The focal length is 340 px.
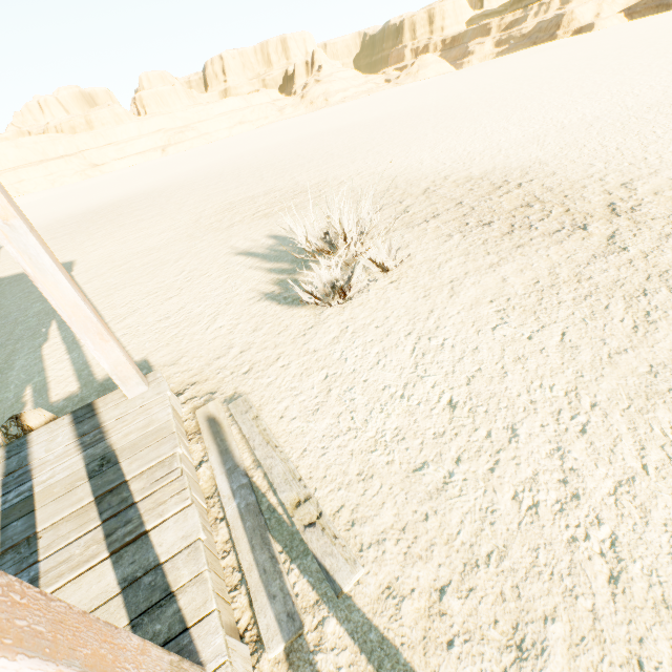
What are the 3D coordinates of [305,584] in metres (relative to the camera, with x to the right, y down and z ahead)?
(-0.18, 1.40, 1.90)

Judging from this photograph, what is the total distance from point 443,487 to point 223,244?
7389 millimetres

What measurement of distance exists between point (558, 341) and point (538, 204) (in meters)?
3.60

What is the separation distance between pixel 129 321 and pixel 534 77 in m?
30.9

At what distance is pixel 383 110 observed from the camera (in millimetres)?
32438

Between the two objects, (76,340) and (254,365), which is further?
(76,340)

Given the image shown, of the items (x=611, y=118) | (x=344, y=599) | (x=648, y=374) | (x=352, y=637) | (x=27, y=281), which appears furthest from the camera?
(x=27, y=281)

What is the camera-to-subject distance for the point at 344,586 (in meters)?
1.80

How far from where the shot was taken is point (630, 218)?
4.37m

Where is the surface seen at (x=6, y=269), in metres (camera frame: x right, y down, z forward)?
(-11.61, -2.35, 11.85)

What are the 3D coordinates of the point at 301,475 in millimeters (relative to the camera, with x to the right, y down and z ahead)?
(-251, 1021, 2467)

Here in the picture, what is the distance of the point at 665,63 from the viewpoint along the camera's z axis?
1448 cm

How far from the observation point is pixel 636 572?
5.29 feet

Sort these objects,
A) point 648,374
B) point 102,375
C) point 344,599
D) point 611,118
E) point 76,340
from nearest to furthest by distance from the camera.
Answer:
point 344,599
point 648,374
point 102,375
point 76,340
point 611,118

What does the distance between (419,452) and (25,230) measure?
3.06m

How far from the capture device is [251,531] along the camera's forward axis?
2172 mm

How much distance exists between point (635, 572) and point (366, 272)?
4020mm

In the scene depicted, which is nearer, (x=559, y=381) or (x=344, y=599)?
(x=344, y=599)

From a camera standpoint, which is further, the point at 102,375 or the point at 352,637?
the point at 102,375

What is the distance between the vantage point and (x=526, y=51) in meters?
61.8

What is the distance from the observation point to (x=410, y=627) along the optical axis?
165 cm

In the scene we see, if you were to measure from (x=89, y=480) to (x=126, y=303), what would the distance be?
473cm

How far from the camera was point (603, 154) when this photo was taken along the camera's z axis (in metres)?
6.68
